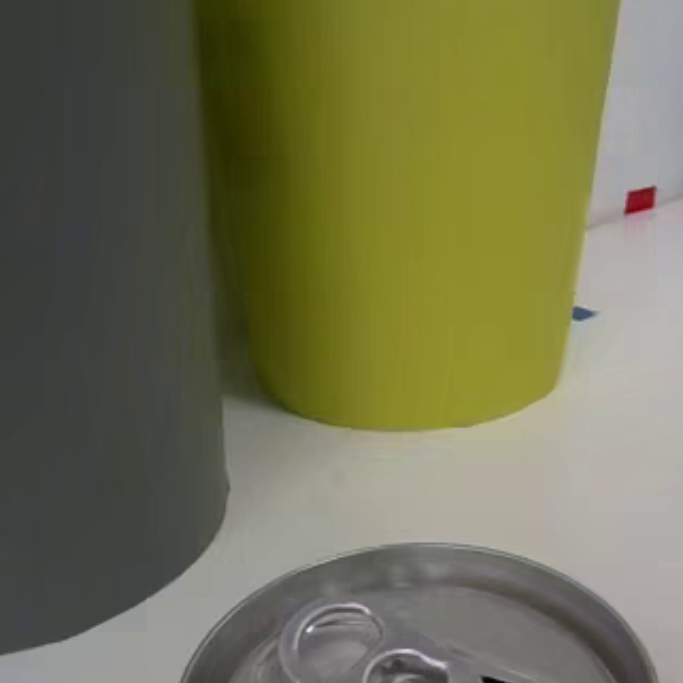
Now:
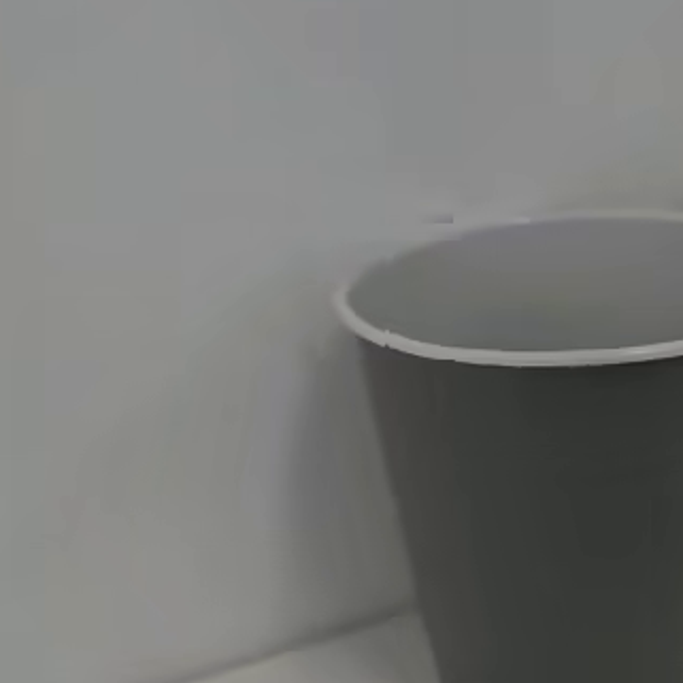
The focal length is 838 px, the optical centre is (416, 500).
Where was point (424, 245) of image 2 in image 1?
out of view
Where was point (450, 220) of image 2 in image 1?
out of view
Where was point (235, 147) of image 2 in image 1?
out of view
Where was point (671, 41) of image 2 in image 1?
out of view
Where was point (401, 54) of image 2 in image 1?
out of view
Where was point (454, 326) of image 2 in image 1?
out of view
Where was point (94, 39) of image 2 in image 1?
out of view
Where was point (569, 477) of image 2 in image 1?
out of view
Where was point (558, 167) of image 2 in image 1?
out of view
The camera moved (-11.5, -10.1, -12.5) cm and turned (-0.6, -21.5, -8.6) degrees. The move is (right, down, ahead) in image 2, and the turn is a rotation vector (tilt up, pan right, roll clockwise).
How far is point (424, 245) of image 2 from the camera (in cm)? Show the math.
Same point in image 1: out of view, so can't triangulate
Depth by eye ≈ 42.6 cm
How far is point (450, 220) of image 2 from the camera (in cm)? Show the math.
Same point in image 1: out of view, so can't triangulate
Depth by eye ≈ 44.0 cm
